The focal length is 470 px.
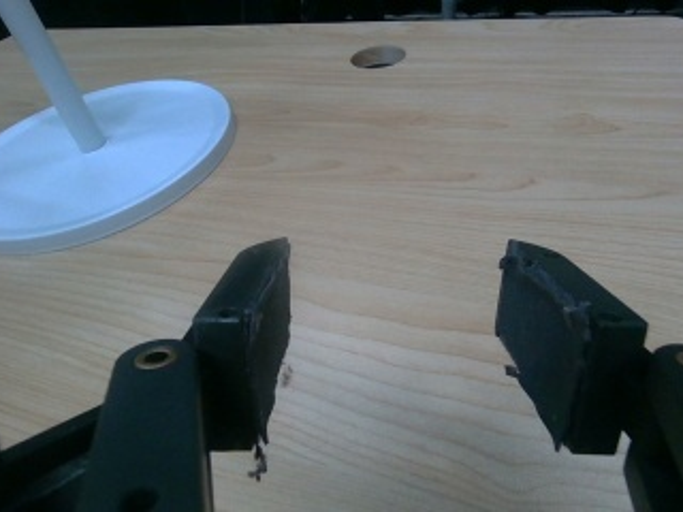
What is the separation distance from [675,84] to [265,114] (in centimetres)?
29.5

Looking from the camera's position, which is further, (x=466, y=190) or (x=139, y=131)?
(x=139, y=131)

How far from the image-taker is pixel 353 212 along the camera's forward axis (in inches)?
10.48

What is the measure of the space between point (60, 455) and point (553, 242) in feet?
0.723

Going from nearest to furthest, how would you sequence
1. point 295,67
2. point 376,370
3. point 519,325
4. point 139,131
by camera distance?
point 519,325
point 376,370
point 139,131
point 295,67

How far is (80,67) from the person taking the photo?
51.1cm

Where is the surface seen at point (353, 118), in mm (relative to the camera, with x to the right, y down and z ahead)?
(9, -102, 342)

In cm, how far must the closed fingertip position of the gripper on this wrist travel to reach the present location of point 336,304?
11.1

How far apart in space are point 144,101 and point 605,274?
14.57 inches

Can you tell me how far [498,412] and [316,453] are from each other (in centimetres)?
6.9

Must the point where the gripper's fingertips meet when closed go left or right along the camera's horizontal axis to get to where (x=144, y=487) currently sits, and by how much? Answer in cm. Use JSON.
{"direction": "left", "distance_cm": 3.2}

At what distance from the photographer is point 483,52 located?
0.389 metres

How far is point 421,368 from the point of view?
7.49 inches

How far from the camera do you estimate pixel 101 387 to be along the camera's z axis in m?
0.207

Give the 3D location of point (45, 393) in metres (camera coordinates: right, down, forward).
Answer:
(-0.133, 0.062, 0.209)

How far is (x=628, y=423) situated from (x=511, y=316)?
29 mm

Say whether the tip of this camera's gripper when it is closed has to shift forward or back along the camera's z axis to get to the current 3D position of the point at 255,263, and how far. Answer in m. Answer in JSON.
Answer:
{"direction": "back", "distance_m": 0.019}

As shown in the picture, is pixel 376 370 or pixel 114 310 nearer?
pixel 376 370

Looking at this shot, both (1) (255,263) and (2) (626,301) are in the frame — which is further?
(2) (626,301)

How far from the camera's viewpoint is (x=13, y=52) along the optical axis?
0.589 metres

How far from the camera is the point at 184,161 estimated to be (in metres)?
0.312

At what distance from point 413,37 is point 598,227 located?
11.23 inches

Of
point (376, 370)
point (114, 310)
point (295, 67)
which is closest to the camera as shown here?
point (376, 370)

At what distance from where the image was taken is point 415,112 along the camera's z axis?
0.336 meters

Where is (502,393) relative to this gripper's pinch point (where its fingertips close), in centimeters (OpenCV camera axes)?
(5.1, 4.7, 6.5)

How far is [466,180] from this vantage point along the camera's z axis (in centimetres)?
27.2

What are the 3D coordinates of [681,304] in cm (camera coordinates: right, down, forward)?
(14.4, 2.0, 19.3)
